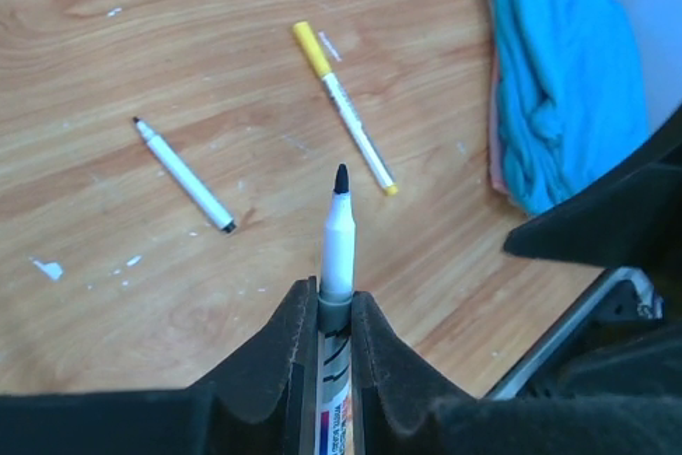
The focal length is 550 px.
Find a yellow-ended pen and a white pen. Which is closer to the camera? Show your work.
Yellow-ended pen: at (303, 28), depth ≈ 39.2 cm
White pen: at (168, 157), depth ≈ 31.9 cm
Depths: 31.9 < 39.2
Answer: white pen
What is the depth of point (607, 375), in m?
0.195
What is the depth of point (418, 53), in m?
0.468
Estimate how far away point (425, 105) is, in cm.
45.9
